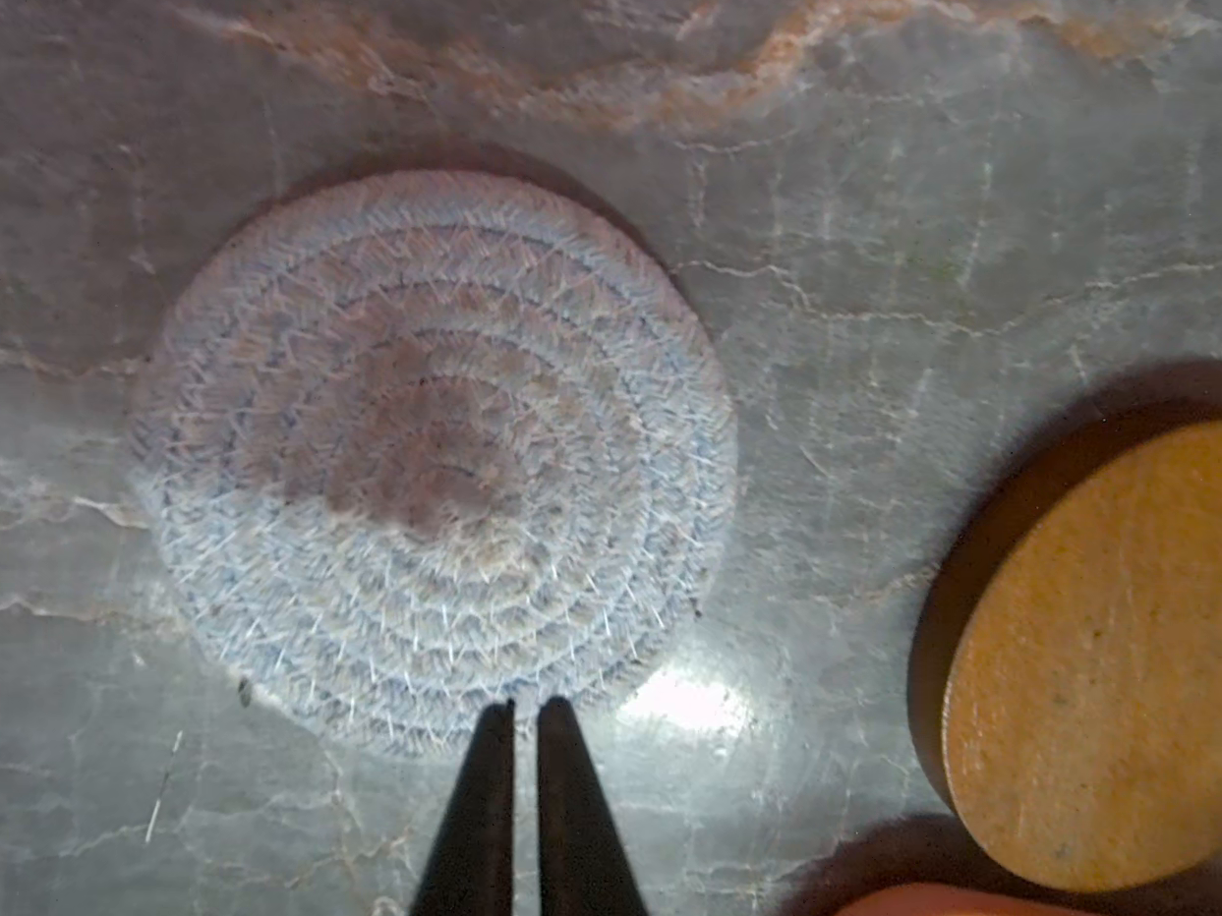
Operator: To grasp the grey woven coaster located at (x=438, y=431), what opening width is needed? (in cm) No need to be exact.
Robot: 11 cm
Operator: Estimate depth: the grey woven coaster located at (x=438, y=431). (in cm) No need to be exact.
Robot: 12 cm
